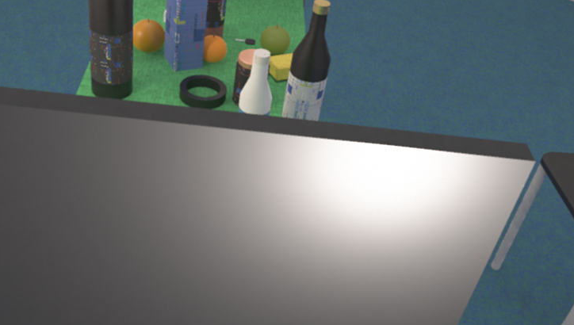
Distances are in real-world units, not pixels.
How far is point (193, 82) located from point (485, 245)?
107.5cm

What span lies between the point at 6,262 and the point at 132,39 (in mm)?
926

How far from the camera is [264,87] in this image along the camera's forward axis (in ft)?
4.05

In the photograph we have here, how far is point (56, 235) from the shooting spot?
0.49 metres

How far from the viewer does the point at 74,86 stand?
2656mm

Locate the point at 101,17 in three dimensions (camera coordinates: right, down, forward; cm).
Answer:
(-36.2, -28.3, 130.0)

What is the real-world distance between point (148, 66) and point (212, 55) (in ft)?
0.49

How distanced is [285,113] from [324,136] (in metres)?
0.93

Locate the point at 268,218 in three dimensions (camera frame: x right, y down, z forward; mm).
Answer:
(-13, 40, 486)

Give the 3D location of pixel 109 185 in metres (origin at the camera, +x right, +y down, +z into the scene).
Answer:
(-0.123, 0.016, 0.464)

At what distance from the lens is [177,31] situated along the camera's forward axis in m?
1.48

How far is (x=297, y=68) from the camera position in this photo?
1.30 metres

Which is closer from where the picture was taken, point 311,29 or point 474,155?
point 474,155

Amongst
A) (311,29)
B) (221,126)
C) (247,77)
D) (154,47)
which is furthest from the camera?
(154,47)

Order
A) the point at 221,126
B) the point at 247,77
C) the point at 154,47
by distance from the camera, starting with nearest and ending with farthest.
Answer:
the point at 221,126
the point at 247,77
the point at 154,47

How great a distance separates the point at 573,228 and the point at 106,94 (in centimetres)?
176.8

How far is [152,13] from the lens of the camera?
174.8 centimetres

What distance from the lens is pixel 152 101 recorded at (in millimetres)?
1438

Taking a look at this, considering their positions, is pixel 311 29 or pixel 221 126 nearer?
pixel 221 126

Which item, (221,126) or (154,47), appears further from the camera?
(154,47)

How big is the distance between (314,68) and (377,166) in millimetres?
848

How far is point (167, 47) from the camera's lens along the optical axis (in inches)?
61.19

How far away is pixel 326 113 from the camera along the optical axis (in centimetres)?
276.3
